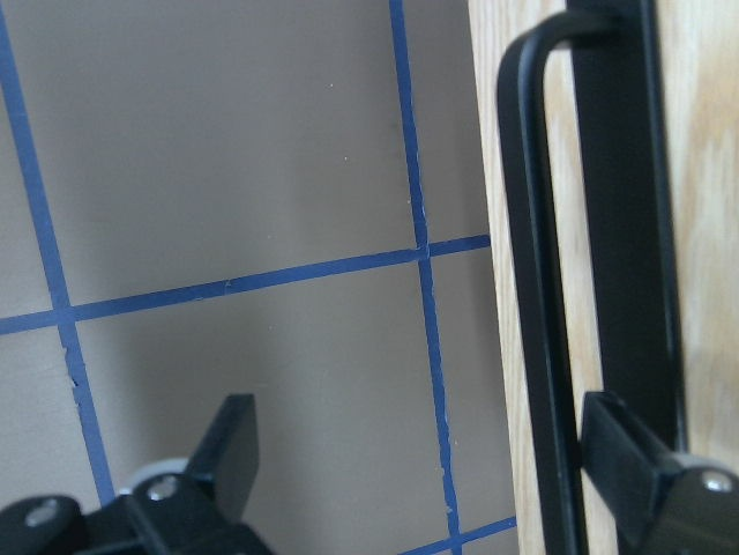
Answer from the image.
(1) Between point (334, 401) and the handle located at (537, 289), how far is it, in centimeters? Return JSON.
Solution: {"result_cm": 28.1}
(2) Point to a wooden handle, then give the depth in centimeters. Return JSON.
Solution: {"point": null, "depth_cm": null}
